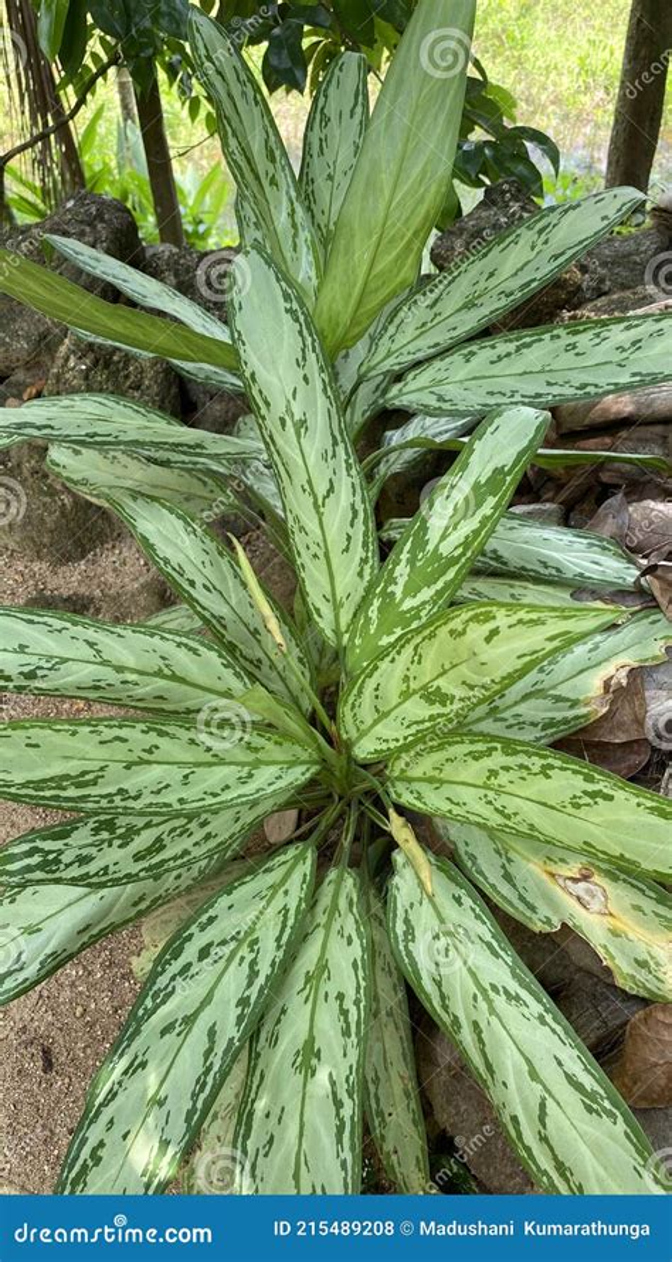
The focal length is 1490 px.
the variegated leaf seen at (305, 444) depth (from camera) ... 36 inches
